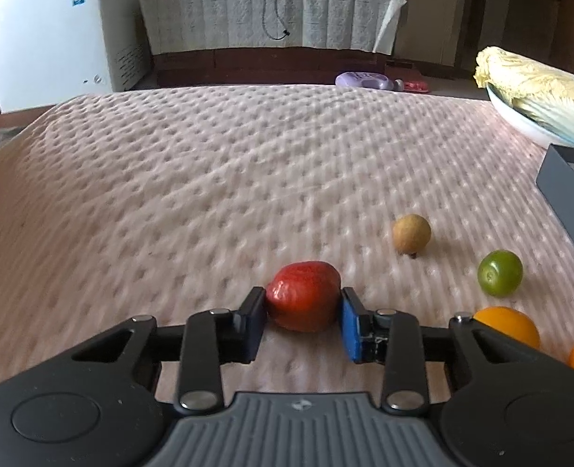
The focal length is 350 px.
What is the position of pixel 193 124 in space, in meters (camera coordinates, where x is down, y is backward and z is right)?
(-0.106, -0.323, -0.092)

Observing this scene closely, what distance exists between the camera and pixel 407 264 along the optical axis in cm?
19.7

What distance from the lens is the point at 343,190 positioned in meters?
0.248

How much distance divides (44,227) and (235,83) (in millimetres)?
1565

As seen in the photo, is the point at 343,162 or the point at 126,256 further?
the point at 343,162

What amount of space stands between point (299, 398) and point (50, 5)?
180.0 centimetres

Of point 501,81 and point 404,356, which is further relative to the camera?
point 501,81

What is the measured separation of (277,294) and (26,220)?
21.4 cm

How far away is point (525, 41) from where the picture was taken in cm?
223.3

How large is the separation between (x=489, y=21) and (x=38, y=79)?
360.4 centimetres

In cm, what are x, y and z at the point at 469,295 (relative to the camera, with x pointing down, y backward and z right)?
(3.7, -17.8, 10.3)

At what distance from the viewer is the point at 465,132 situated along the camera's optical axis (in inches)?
12.63

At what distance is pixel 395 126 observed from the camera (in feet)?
1.056

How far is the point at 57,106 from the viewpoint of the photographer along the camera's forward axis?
1.209ft

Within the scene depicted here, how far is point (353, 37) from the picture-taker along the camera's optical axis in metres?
1.408

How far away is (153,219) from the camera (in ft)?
0.732

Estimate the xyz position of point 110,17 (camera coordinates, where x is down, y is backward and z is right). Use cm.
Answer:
(-95.7, -121.3, -81.5)

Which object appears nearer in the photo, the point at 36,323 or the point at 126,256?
the point at 36,323

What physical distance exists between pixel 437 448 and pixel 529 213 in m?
0.254

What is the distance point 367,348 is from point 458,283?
0.108 metres

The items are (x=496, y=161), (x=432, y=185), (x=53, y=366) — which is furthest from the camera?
(x=496, y=161)

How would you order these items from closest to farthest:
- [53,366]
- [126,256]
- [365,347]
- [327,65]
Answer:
[53,366] → [365,347] → [126,256] → [327,65]

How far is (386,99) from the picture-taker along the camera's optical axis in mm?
369
